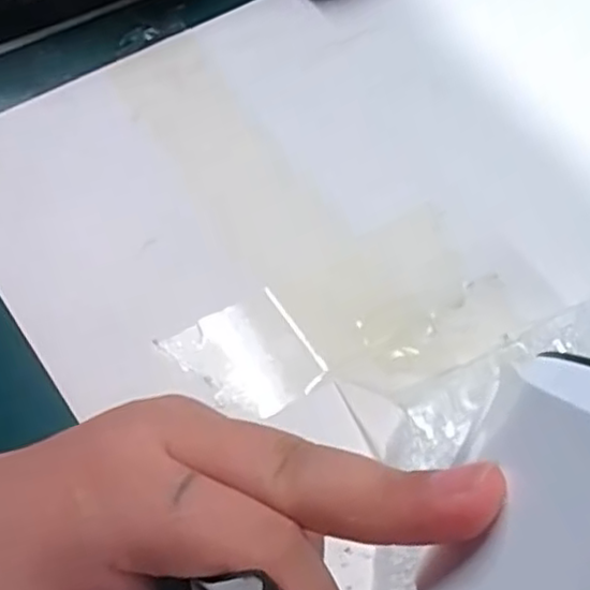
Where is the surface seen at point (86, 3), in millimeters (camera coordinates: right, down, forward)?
(-96, -133, 340)

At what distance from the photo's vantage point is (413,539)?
131 mm

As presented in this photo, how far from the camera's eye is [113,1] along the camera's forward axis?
34.2 cm

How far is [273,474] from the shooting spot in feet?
0.462

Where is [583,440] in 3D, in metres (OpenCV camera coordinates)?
(0.048, 0.025, 0.120)

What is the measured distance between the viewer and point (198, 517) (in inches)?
5.28

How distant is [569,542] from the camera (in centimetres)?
11.7

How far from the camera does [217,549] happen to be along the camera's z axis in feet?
0.427

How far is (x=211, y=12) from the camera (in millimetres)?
352

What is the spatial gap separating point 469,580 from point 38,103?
270 mm

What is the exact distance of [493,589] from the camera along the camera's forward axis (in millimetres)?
123

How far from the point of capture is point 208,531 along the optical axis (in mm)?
133

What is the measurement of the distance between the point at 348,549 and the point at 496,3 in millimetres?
281

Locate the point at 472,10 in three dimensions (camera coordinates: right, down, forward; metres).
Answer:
(0.088, -0.141, 0.374)
